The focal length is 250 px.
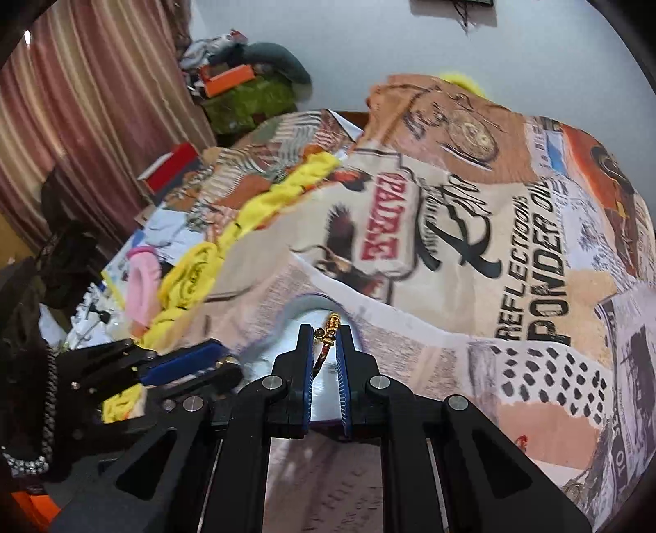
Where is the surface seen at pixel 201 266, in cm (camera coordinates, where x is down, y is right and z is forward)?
(-1.0, -25.3, 50.2)

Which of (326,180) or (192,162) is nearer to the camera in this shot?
(326,180)

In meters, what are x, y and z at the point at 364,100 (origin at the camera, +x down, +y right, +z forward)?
(-1.009, 0.262, 1.235)

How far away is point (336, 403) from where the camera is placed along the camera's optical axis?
14.5cm

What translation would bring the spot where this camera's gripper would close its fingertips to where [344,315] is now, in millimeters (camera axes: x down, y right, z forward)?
(-4, 17, 56)

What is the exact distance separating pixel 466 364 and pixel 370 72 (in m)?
1.483

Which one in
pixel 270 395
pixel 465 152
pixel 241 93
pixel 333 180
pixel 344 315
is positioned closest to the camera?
pixel 270 395

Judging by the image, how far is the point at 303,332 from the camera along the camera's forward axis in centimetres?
11.1

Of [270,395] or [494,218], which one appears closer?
[270,395]

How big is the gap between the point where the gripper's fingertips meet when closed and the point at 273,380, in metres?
0.055

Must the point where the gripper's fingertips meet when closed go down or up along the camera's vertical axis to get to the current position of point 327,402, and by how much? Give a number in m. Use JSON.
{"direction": "down", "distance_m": 0.047}

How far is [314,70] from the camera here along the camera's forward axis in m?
1.192

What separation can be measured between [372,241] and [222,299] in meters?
0.182

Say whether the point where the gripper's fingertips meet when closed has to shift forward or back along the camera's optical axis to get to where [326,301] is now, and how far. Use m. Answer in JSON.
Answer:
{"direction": "forward", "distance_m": 0.061}

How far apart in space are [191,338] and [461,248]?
1.002ft

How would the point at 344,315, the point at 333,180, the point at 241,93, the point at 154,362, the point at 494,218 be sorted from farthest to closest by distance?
the point at 241,93 > the point at 333,180 > the point at 494,218 > the point at 344,315 > the point at 154,362

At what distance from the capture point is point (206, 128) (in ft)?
4.551

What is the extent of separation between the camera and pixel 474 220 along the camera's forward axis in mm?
225

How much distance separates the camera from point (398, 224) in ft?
0.833

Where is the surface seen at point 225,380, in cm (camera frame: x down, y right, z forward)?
(6.0, -5.2, 12.4)

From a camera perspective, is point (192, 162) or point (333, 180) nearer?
point (333, 180)

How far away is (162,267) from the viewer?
546 mm

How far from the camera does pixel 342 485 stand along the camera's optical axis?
0.107 m

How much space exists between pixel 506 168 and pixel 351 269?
41.8cm

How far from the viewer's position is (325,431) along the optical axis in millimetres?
158

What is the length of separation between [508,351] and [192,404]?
0.195m

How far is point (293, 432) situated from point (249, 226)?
0.388 meters
